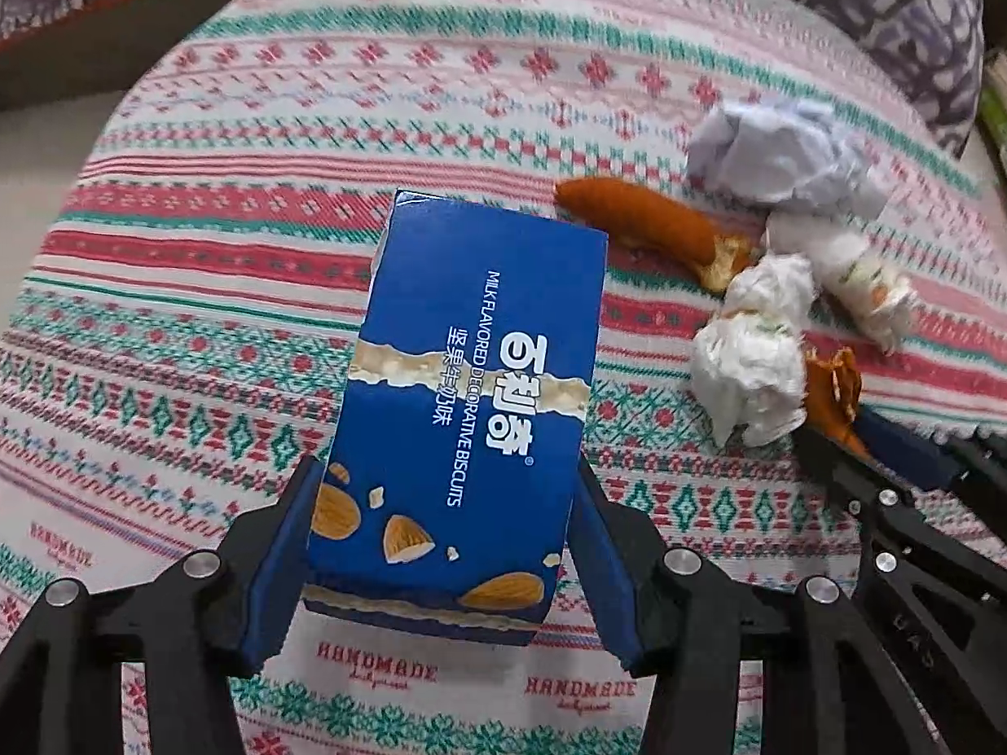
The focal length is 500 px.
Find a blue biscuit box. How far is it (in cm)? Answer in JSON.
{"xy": [469, 391], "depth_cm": 10.7}
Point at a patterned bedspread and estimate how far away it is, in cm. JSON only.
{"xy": [420, 114], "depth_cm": 21.0}
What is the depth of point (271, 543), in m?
0.08
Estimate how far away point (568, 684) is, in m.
0.14
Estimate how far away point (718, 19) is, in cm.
22.7
